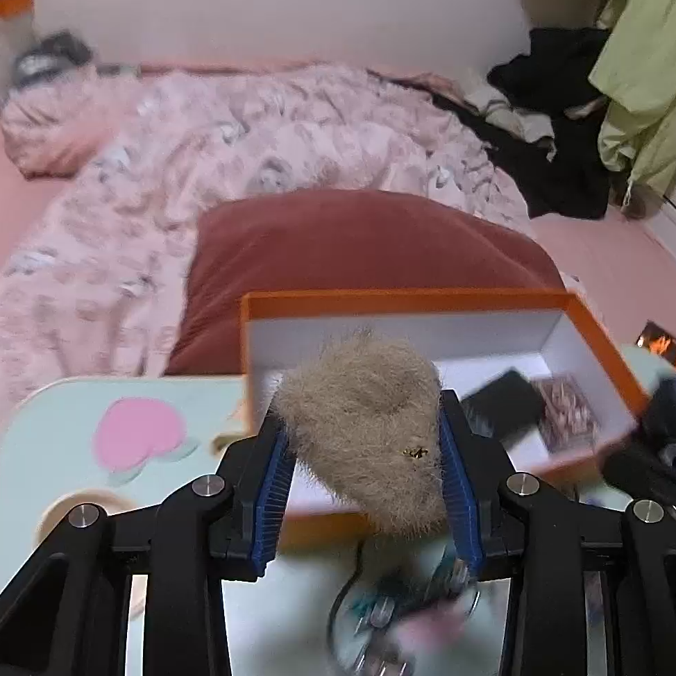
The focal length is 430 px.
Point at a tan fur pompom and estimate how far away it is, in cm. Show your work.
Position in the image: (358, 411)
Edges: (288, 436), (437, 430)
Apparent span = √((437 − 288)² + (436 − 430)²) = 149 px
Physical span ≈ 3.5 cm
Distance = focal length × physical span ÷ apparent span = 430 × 3.5 ÷ 149 = 10.1 cm
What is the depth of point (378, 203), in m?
0.357
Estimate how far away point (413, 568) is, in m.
0.194
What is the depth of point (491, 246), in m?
0.360
